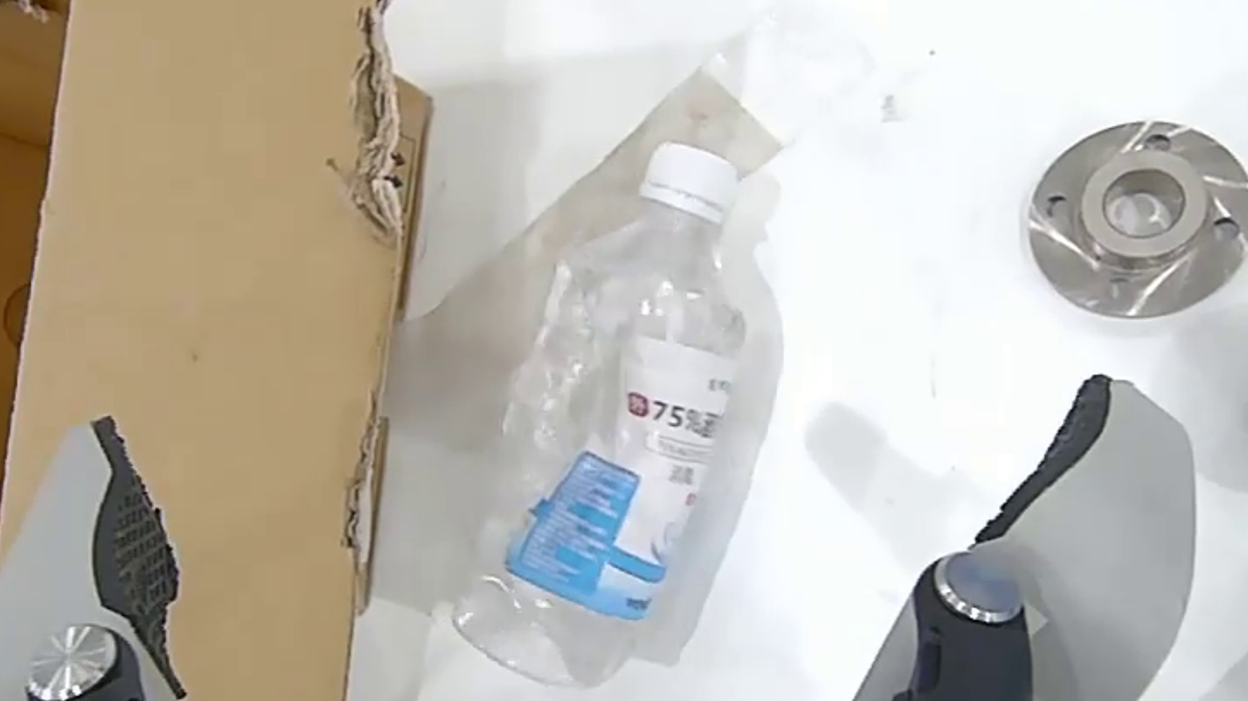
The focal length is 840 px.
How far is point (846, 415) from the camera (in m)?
0.278
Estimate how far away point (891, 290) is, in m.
0.274
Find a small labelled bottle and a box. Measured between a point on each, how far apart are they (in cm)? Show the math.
Small labelled bottle: at (611, 430), depth ~ 27.4 cm
Box: at (75, 164), depth ~ 23.9 cm
Difference in the image plane ~ 17.3 cm
Depth difference = 27.4 - 23.9 = 3.5 cm
Straight-line distance = sqrt(difference in the image plane**2 + depth difference**2) = sqrt(17.3**2 + 3.5**2) = 17.7 cm
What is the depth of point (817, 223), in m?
0.289
